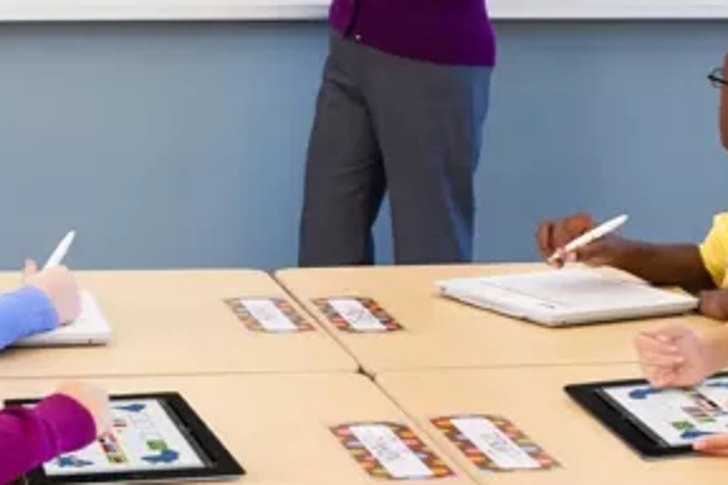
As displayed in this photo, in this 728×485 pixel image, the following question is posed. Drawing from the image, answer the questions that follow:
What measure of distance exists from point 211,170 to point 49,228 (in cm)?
37

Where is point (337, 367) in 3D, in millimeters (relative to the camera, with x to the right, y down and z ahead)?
(-31, 145, 2456)

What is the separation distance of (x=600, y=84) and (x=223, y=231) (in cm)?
88

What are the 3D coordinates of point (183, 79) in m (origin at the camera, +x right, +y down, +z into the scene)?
(-0.39, -0.35, 4.50)

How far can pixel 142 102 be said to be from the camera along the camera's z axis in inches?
177

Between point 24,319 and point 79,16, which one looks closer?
point 24,319

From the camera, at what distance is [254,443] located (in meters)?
2.10

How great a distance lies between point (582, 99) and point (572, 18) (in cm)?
18

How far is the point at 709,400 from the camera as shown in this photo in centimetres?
229

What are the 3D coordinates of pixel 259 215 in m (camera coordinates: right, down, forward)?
(-0.23, -0.06, 4.58)

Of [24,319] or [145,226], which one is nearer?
[24,319]

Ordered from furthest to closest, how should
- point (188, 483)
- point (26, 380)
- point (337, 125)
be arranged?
point (337, 125) → point (26, 380) → point (188, 483)

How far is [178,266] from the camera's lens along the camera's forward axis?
4.57m

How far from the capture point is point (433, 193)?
4127 mm

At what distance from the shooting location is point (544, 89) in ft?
15.2

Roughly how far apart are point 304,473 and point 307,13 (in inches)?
101

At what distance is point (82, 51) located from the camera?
176 inches

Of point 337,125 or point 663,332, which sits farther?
point 337,125

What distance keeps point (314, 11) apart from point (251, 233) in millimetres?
507

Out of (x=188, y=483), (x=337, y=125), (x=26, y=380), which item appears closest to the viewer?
(x=188, y=483)

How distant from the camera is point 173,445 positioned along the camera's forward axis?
205cm

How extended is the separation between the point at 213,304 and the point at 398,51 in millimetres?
1381

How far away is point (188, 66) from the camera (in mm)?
4500
